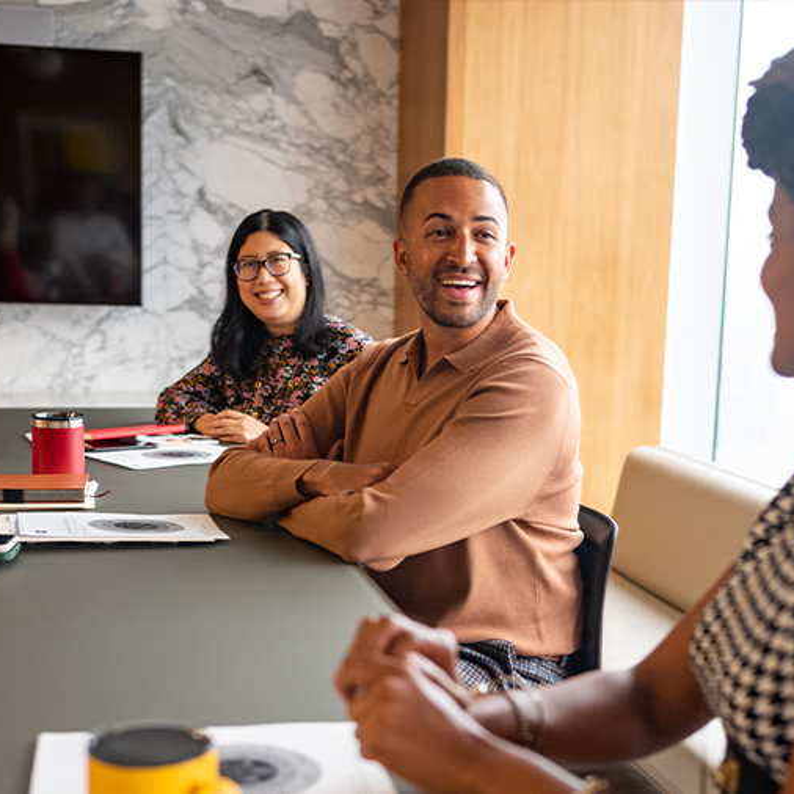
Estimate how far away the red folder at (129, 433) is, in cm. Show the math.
Endpoints: (83, 435), (186, 427)
Physical size ≈ 23.9 cm
Apparent size = √((186 - 83)² + (435 - 427)²) = 103 px
Focal length ≈ 1040 px
Distance = focal length × physical size / apparent size = 1040 × 23.9 / 103 = 241.3 cm
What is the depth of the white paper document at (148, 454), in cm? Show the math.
Endpoints: (86, 457), (225, 445)
Physical size ≈ 29.9 cm
Apparent size = √((225 - 86)² + (457 - 445)²) = 140 px
Distance = focal length × physical size / apparent size = 1040 × 29.9 / 140 = 222.1 cm
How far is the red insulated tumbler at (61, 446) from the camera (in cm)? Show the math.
Endpoints: (58, 411), (58, 474)
Physical size ≈ 11.2 cm
Apparent size = 474 - 411 = 63 px
Distance = focal length × physical size / apparent size = 1040 × 11.2 / 63 = 184.9 cm
